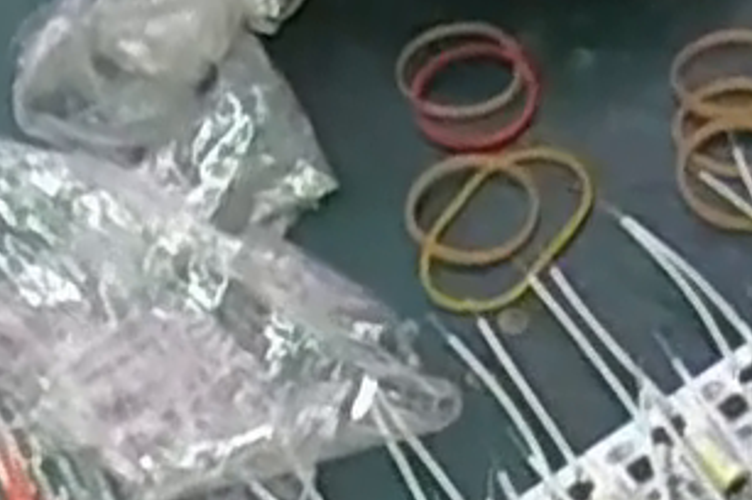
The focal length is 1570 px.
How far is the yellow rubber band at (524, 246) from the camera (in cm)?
34.2
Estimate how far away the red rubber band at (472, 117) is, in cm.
36.6
